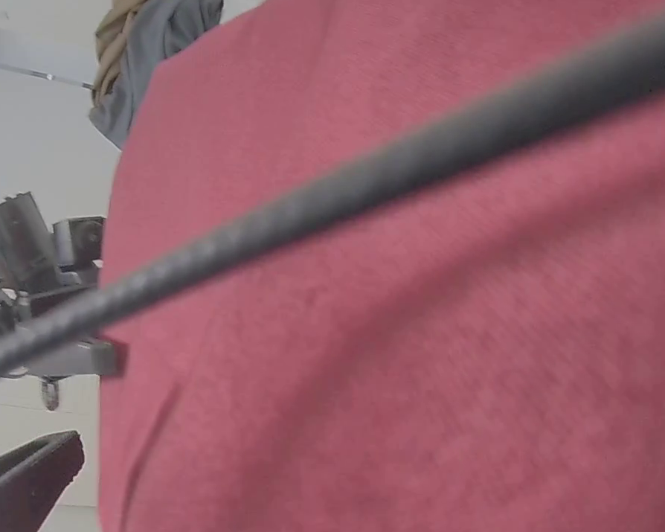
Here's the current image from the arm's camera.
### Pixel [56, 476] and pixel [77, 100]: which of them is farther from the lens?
Pixel [77, 100]

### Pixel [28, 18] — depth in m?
Approximately 1.38 m

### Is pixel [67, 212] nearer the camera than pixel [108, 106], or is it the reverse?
Pixel [108, 106]

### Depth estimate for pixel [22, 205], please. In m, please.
Approximately 0.22 m

